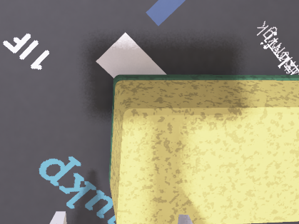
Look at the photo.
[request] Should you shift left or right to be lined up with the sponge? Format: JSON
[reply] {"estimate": "right"}
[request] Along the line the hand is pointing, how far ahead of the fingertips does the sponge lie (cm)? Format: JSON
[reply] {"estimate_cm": 4.1}
